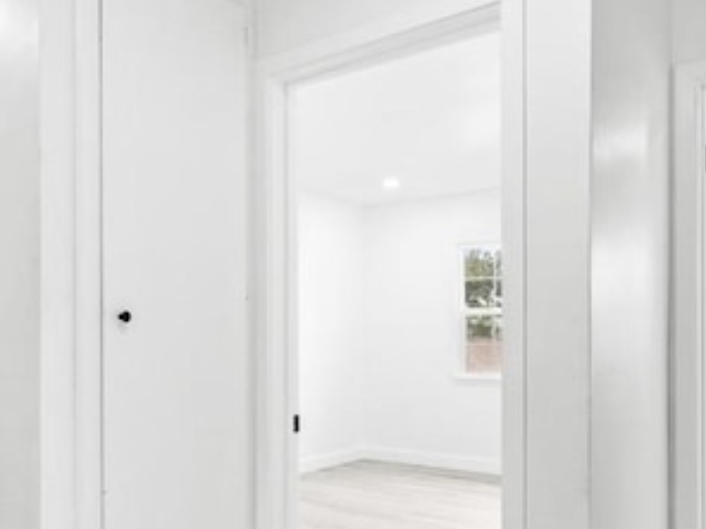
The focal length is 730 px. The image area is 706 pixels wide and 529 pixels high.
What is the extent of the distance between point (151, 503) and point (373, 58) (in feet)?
4.84

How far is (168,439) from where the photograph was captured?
2.06 meters

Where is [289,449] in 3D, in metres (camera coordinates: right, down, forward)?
(-0.22, 0.63, 2.41)

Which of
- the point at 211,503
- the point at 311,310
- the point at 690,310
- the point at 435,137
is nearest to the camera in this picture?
the point at 211,503

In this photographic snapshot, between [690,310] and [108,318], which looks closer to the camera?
[108,318]

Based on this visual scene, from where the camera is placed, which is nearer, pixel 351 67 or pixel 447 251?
pixel 351 67

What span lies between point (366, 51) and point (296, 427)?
1223 mm

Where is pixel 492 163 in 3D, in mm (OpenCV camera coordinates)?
(1083, -773, 6057)

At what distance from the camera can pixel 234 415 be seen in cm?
231

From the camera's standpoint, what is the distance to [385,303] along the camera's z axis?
7557 mm

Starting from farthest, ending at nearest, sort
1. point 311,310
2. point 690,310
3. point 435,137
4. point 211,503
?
point 311,310 > point 435,137 > point 690,310 > point 211,503

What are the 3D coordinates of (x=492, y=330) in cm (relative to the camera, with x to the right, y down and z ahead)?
(130, 65, 703)

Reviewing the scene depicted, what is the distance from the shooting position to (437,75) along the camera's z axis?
401 centimetres

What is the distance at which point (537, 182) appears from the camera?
74.2 inches

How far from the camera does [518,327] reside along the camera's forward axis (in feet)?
6.19

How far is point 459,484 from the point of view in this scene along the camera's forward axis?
19.9 ft

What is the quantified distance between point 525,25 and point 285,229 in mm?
957

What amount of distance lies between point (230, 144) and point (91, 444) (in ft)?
3.45

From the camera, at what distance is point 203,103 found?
7.52 ft

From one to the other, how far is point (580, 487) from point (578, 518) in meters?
0.08

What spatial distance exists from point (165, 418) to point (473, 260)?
5.34 m

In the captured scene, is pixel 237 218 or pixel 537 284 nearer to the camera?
pixel 537 284

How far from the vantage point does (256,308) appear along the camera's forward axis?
240cm
